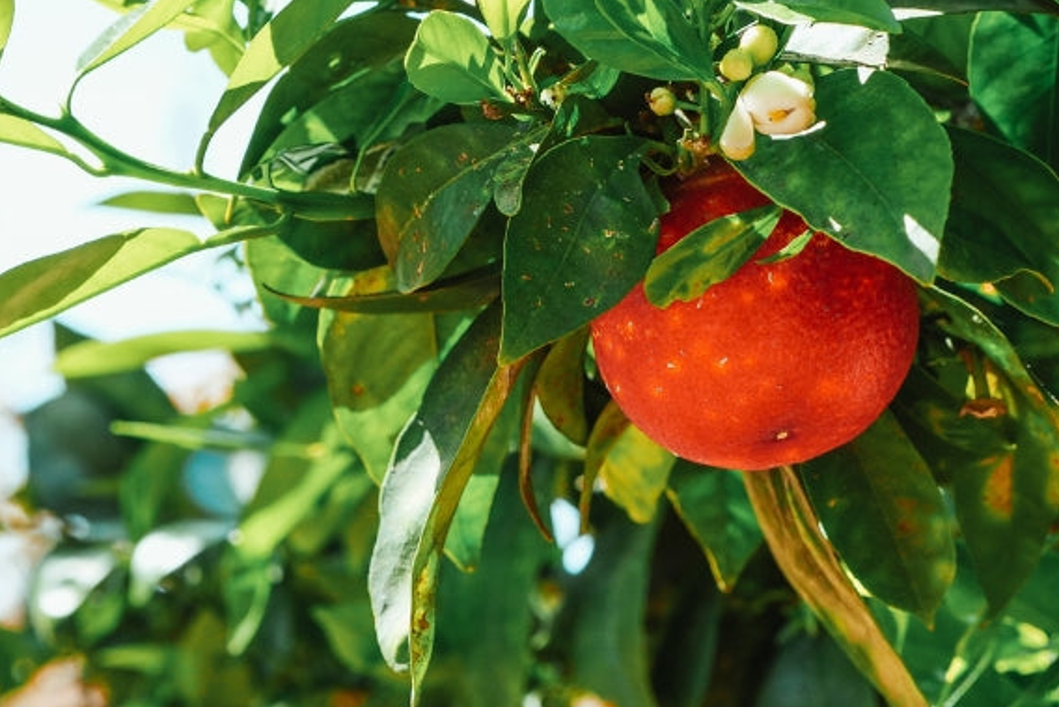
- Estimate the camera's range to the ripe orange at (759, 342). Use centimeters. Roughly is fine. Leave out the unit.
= 48
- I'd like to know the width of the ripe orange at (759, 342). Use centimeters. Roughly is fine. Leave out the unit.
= 7
